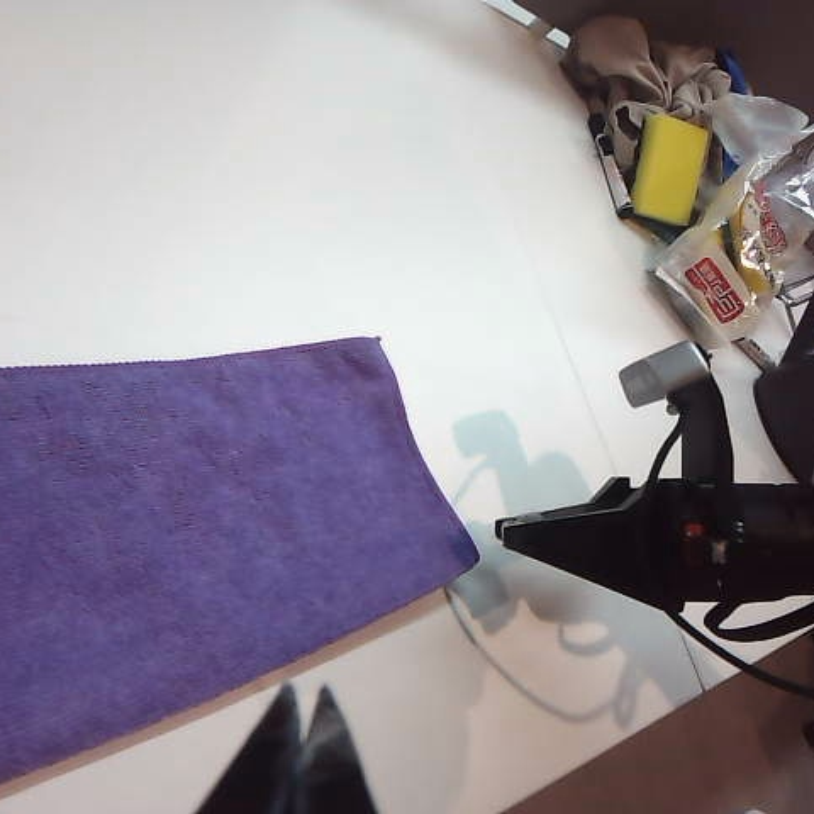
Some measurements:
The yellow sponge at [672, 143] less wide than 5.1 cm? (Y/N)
N
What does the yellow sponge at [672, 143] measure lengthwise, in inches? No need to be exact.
approximately 4 in
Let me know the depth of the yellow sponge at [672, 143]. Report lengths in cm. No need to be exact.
approximately 82 cm
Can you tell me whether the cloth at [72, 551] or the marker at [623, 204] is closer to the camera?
the cloth
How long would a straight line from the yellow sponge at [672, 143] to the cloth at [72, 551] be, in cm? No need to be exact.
approximately 76 cm
